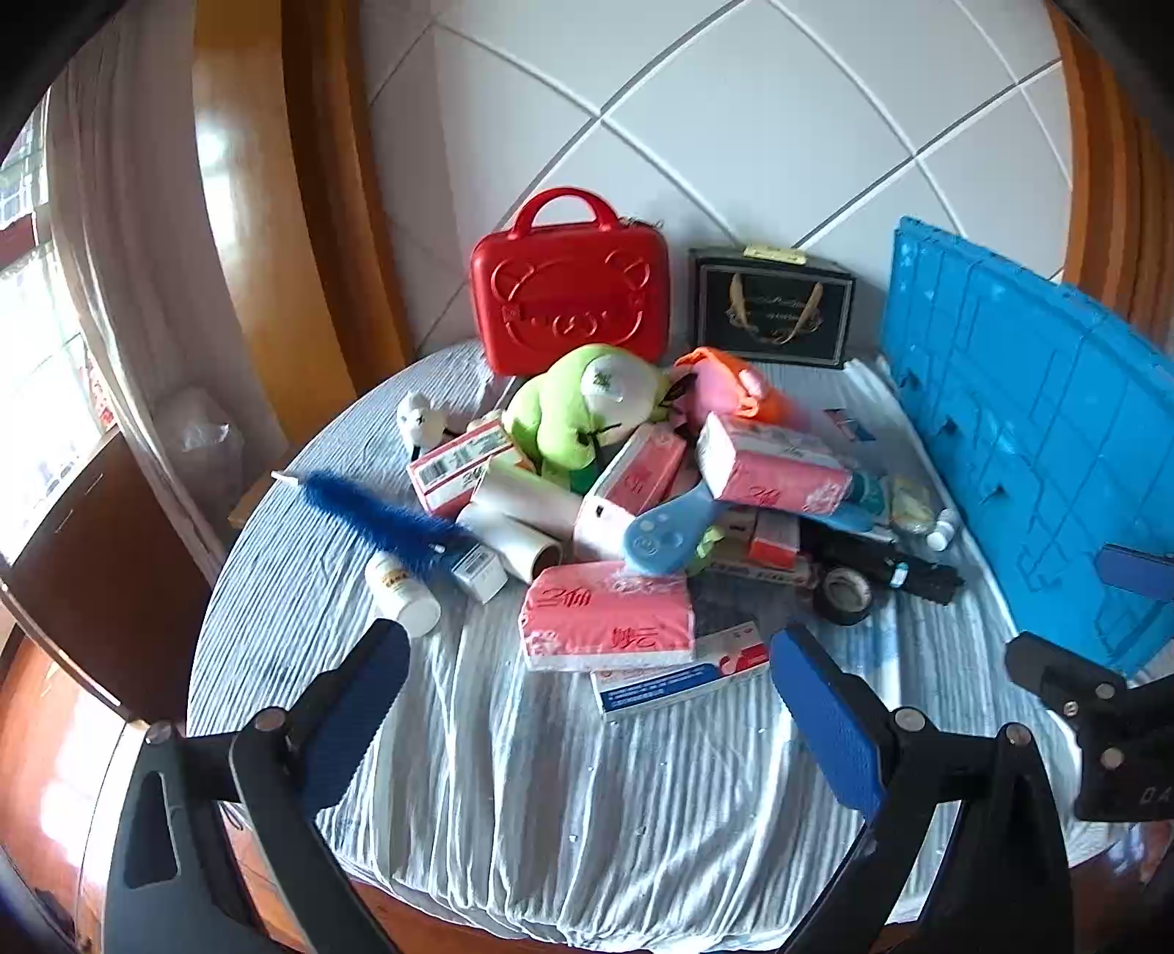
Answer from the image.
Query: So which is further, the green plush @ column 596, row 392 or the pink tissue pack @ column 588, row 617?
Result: The more distant is the green plush.
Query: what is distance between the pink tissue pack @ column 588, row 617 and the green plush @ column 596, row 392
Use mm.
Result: roughly 191mm
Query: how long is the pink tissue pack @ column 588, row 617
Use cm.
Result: close to 12cm
